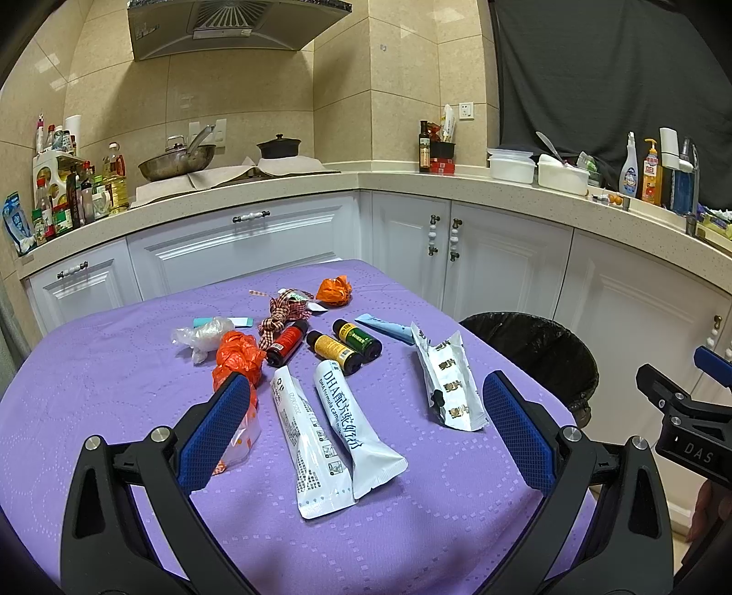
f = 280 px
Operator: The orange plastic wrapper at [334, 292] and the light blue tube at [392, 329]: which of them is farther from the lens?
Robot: The orange plastic wrapper.
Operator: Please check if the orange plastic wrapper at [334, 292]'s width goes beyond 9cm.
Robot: No.
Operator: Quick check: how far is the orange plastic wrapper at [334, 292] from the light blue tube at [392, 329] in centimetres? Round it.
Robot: 11cm.
